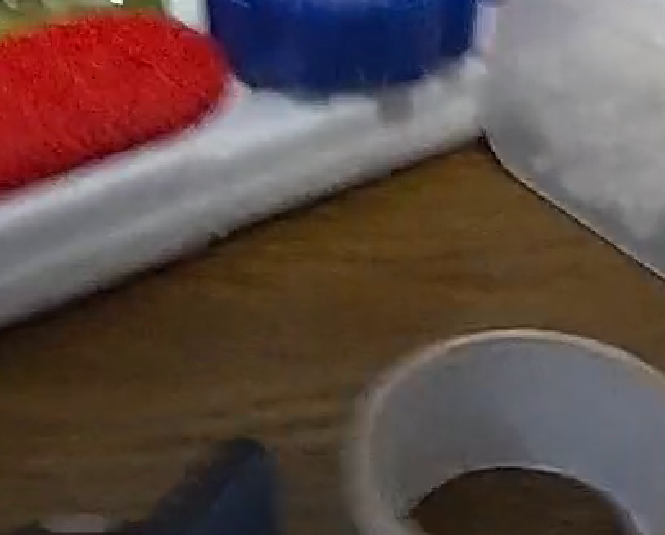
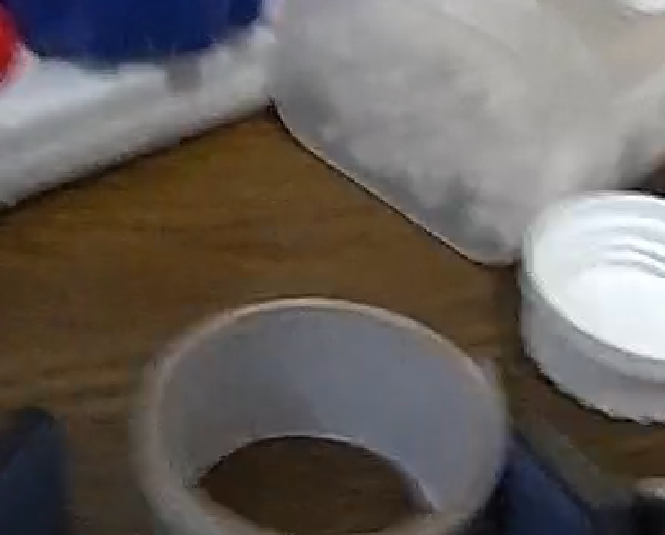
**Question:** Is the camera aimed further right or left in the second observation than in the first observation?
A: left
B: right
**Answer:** B

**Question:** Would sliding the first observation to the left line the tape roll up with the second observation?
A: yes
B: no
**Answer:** A

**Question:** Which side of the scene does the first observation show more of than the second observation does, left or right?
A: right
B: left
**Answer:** B

